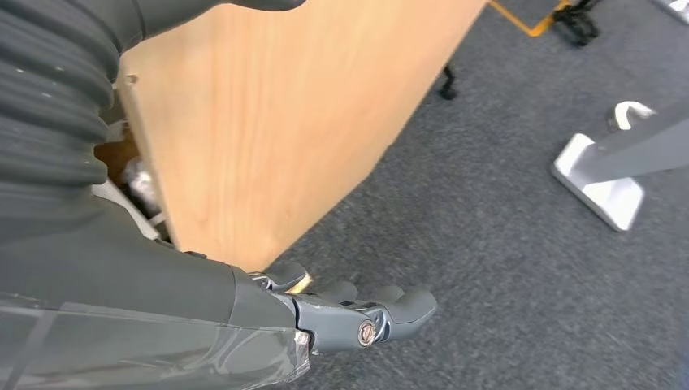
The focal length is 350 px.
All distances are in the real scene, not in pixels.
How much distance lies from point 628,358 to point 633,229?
432 millimetres

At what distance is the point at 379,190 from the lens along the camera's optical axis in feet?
3.092

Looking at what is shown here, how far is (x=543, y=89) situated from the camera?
1348 millimetres

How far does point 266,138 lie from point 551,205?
41.89 inches

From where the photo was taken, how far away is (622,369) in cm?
92.1

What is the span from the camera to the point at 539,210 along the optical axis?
106.5cm

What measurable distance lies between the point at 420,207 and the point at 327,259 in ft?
0.997

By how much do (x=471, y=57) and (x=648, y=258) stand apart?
902 mm

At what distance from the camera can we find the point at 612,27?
1736 millimetres

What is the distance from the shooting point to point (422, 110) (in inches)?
44.04

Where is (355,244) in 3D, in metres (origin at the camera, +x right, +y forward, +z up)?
(0.030, 0.855, -0.109)

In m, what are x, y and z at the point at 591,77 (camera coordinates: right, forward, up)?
(1.064, 1.482, 0.521)

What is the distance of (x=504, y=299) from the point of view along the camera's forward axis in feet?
2.976

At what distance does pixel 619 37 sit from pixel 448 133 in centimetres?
133.7

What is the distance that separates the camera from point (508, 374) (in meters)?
0.828

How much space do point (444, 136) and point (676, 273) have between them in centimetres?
87.4

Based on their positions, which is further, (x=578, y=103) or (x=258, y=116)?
(x=578, y=103)

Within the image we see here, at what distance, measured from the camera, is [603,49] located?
1621 mm

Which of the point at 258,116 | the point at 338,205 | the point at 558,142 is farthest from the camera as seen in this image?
the point at 558,142

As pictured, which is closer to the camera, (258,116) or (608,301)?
(258,116)

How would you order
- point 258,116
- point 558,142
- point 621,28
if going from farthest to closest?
1. point 621,28
2. point 558,142
3. point 258,116

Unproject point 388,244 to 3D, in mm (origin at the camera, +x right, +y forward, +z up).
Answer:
(114, 878, -114)

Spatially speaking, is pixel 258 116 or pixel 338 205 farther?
pixel 338 205
